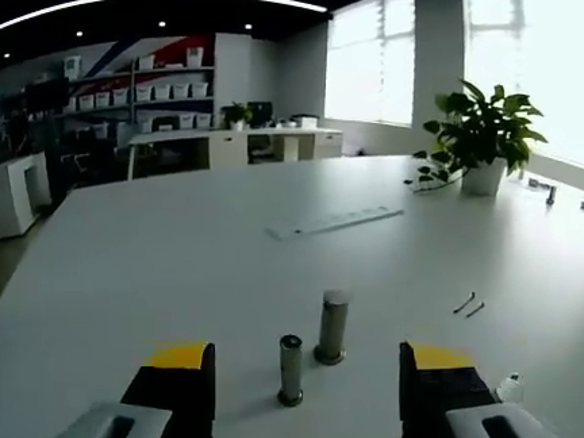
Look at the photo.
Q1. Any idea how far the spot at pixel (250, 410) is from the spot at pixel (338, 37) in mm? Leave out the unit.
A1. 4548

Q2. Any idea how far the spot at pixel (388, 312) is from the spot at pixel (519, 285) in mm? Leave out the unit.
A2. 219

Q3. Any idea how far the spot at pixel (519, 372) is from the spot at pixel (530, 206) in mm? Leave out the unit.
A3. 765

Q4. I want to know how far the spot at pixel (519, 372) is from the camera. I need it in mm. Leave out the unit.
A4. 172

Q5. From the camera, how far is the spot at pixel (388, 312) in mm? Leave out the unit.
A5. 276

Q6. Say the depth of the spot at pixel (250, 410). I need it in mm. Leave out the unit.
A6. 171

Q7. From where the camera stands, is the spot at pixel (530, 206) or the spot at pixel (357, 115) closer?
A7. spot at pixel (530, 206)

